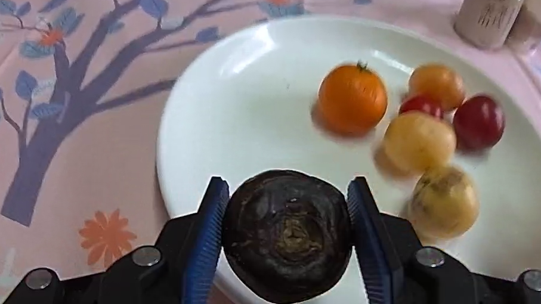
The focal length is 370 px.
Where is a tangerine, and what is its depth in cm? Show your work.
Location: (352, 99)
Edges: (344, 137), (360, 64)
Apparent span = sqrt((360 - 344)^2 + (137 - 64)^2) = 75 px
Actual span: about 4.8 cm
Distance from the camera = focal length * actual span / apparent span = 370 * 4.8 / 75 = 23.7 cm
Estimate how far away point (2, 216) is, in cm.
15.7
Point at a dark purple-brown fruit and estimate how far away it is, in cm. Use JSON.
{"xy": [288, 245], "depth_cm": 9.7}
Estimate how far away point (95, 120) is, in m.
0.221
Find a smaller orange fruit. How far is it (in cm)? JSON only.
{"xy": [437, 87], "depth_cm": 24.1}
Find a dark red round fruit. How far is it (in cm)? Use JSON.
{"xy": [479, 121], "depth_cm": 22.3}
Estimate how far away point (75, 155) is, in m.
0.198
